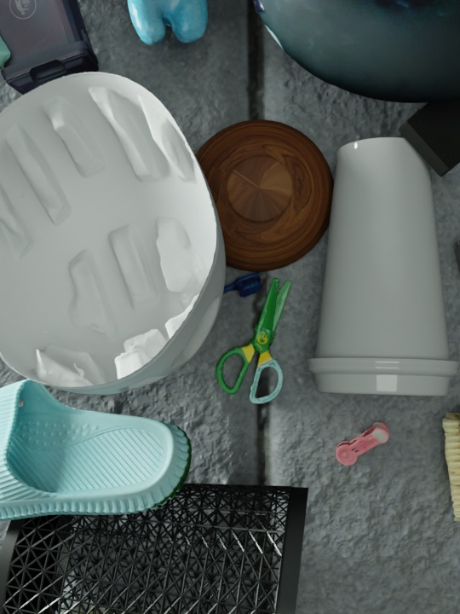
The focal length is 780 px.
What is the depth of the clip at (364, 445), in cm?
75.1
